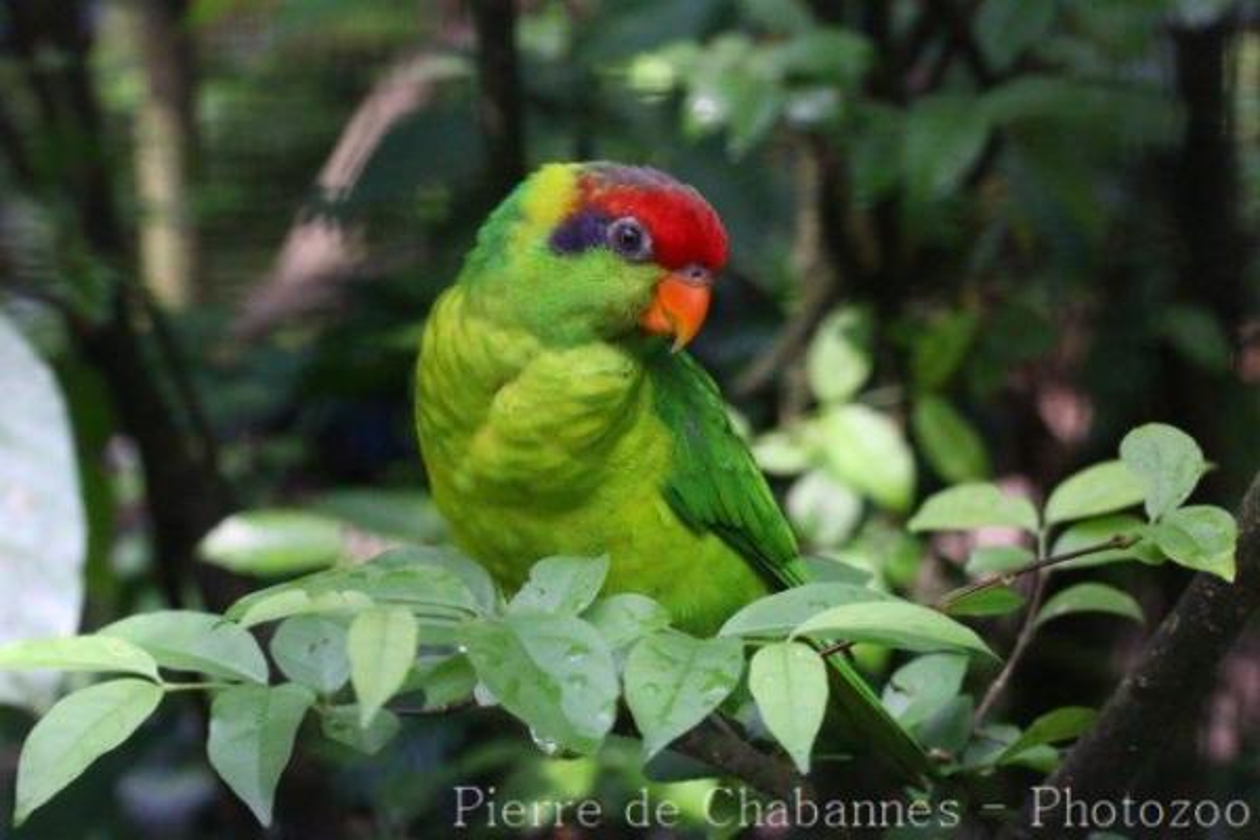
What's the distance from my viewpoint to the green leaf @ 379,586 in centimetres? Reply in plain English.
Depth: 57.6 centimetres.
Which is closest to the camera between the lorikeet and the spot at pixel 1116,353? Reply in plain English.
That would be the lorikeet.
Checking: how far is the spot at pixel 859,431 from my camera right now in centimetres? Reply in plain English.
Approximately 95.0 centimetres.
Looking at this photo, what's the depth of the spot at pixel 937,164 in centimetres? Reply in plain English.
Depth: 88.9 centimetres.
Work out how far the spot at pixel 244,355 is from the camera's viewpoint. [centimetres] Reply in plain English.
It's roughly 112.4 centimetres from the lens.
